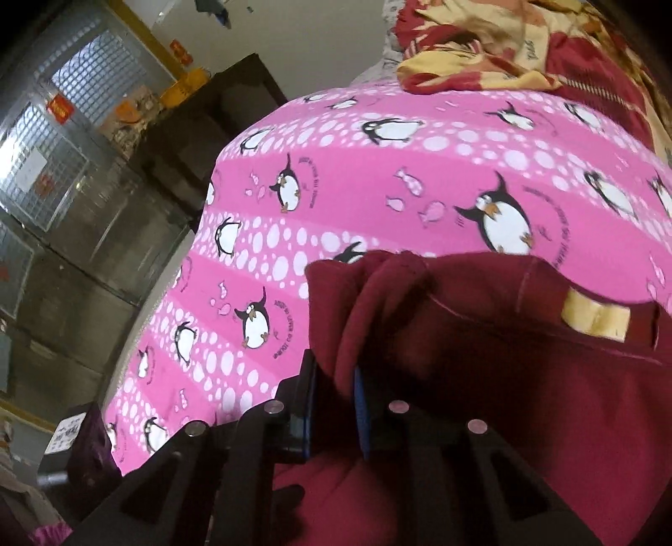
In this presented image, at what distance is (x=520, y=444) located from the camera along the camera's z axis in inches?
3.53

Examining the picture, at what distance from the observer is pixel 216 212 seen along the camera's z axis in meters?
0.331

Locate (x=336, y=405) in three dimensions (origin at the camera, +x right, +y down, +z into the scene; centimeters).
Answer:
(0.2, 5.4, 11.2)

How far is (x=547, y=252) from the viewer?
10.8 centimetres

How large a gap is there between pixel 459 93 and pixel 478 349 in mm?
268

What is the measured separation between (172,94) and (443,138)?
1.459m

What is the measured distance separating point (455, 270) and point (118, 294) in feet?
7.612

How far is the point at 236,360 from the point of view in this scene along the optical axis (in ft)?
0.759

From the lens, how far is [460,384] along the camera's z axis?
4.50 inches

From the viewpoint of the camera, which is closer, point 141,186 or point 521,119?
point 521,119

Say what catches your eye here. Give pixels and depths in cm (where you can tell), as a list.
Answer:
- garment (504, 357): 10.9 cm
- metal-grilled window wall (62, 126)
- bedsheet (378, 189): 17.6 cm

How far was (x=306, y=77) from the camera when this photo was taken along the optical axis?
3.562 ft

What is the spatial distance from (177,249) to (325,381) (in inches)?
88.14

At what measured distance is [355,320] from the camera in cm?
11.3

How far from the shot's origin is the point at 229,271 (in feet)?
0.922

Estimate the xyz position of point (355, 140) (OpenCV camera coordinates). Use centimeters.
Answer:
(2.0, -12.4, 19.0)

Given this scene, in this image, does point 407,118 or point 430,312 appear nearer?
point 430,312

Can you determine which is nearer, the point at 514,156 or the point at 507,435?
the point at 507,435
